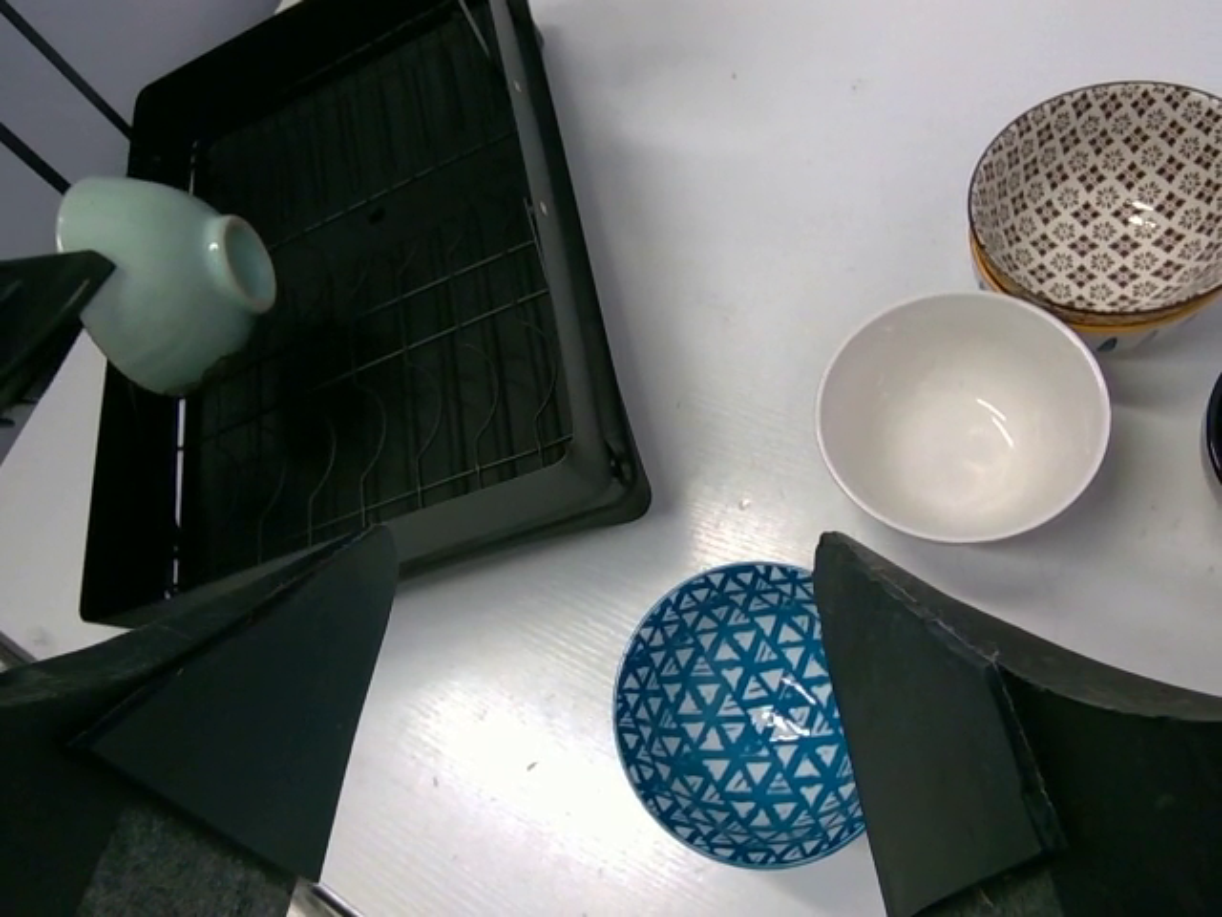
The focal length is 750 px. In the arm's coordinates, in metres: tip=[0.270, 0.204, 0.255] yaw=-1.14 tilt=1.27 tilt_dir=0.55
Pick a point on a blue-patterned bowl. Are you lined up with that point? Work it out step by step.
Blue-patterned bowl: pixel (728, 721)
Where the gripper would land if it went straight down: (787, 661)
Gap right in the picture ≈ -0.028 m
Gap up in the picture ≈ -0.026 m
Picture right, in the arm's axes = (cos(yaw), sin(yaw)) = (cos(-1.14), sin(-1.14)) = (0.418, -0.909)
Picture up, in the arm's axes = (-sin(yaw), cos(yaw)) = (0.909, 0.418)
Move = gap right * picture right + gap up * picture up = -0.028 * (0.418, -0.909) + (-0.026) * (0.909, 0.418) = (-0.035, 0.015) m
Target = tip + move = (0.270, 0.204) + (-0.035, 0.015) = (0.235, 0.219) m
Distance to move = sqrt((-0.035)^2 + 0.015^2) = 0.038 m
Lined up (within 0.02 m)? 0.038 >= 0.02, so no
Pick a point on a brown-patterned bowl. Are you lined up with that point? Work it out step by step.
Brown-patterned bowl: pixel (1096, 191)
Where the gripper would land if it went straight down: (787, 661)
Gap right in the picture ≈ 0.168 m
Gap up in the picture ≈ 0.218 m
Picture right, in the arm's axes = (cos(yaw), sin(yaw)) = (cos(-1.14), sin(-1.14)) = (0.418, -0.909)
Picture up, in the arm's axes = (-sin(yaw), cos(yaw)) = (0.909, 0.418)
Move = gap right * picture right + gap up * picture up = 0.168 * (0.418, -0.909) + 0.218 * (0.909, 0.418) = (0.268, -0.062) m
Target = tip + move = (0.270, 0.204) + (0.268, -0.062) = (0.538, 0.142) m
Distance to move = sqrt(0.268^2 + (-0.062)^2) = 0.275 m
Lined up (within 0.02 m)? 0.275 >= 0.02, so no
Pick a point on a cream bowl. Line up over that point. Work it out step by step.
Cream bowl: pixel (965, 409)
Where the gripper would land if it went straight down: (787, 661)
Gap right in the picture ≈ 0.093 m
Gap up in the picture ≈ 0.117 m
Picture right, in the arm's axes = (cos(yaw), sin(yaw)) = (cos(-1.14), sin(-1.14)) = (0.418, -0.909)
Picture up, in the arm's axes = (-sin(yaw), cos(yaw)) = (0.909, 0.418)
Move = gap right * picture right + gap up * picture up = 0.093 * (0.418, -0.909) + 0.117 * (0.909, 0.418) = (0.145, -0.036) m
Target = tip + move = (0.270, 0.204) + (0.145, -0.036) = (0.415, 0.168) m
Distance to move = sqrt(0.145^2 + (-0.036)^2) = 0.149 m
Lined up to begin with (within 0.02 m)? 0.149 >= 0.02, so no
